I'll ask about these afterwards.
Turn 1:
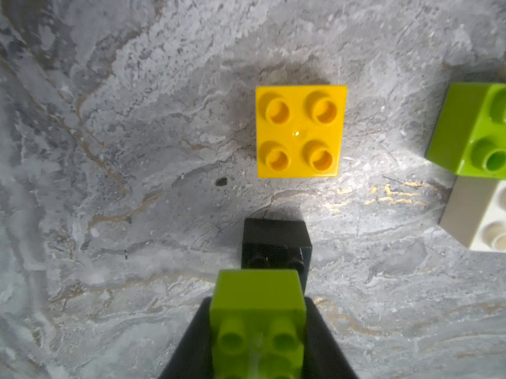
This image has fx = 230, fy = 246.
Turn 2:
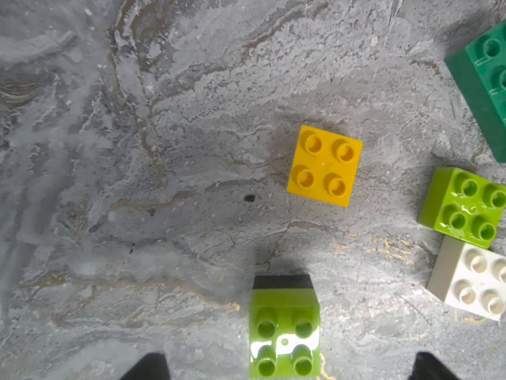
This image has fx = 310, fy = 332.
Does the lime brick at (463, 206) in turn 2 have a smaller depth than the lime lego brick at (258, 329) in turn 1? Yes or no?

No.

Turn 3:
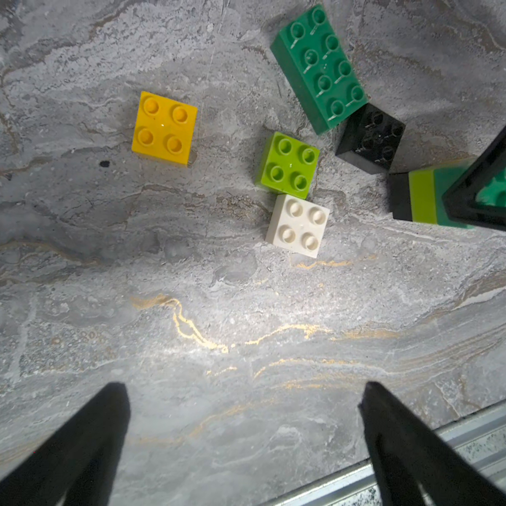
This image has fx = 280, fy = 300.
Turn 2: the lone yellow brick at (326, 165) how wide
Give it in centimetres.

Approx. 3.2cm.

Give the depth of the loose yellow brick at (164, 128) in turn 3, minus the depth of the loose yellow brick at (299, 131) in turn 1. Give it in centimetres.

7.7cm.

